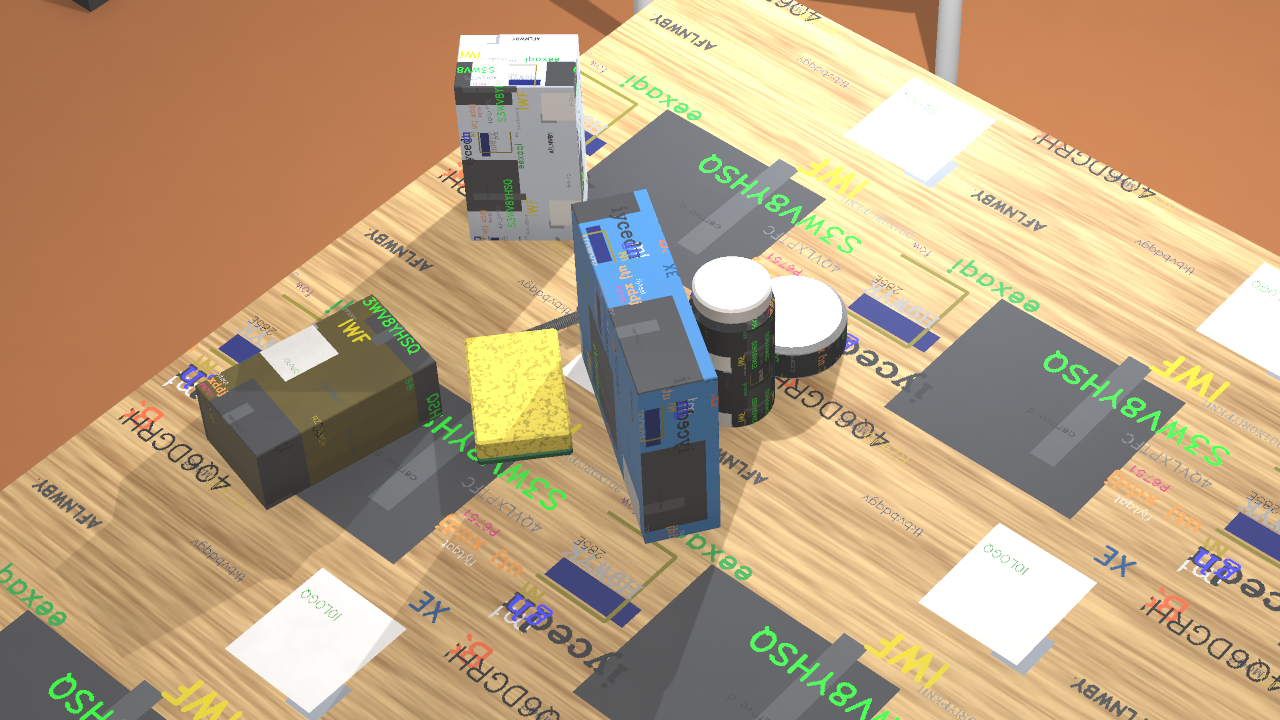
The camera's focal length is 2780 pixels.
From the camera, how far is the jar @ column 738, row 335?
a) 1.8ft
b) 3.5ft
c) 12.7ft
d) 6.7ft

d)

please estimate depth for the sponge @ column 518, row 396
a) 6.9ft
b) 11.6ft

a)

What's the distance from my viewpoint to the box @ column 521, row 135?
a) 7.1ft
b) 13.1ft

a)

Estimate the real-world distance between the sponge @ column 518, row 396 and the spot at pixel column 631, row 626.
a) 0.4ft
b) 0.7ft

b)

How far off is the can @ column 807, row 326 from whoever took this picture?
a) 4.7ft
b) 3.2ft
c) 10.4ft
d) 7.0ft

d)

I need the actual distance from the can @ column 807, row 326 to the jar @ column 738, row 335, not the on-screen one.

0.4ft

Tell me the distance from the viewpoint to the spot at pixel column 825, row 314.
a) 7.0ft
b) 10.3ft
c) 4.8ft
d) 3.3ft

a)

